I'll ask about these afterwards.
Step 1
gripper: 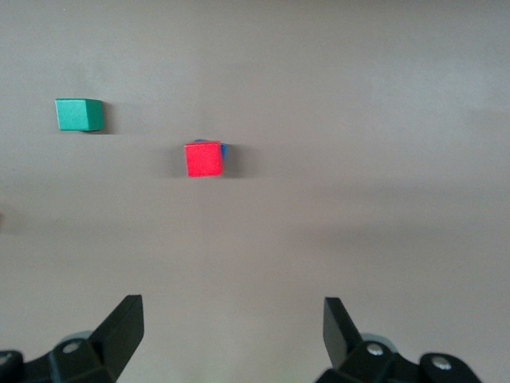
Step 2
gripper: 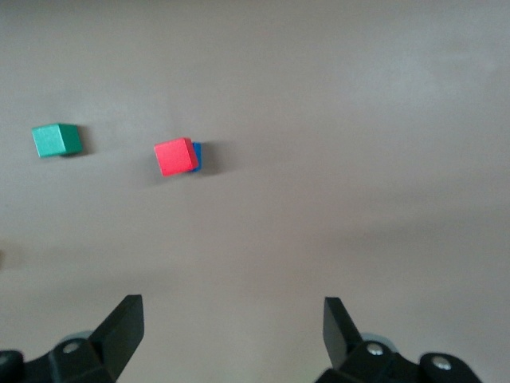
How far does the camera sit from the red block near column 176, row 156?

About 44 centimeters

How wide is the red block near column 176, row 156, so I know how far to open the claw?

About 5 centimeters

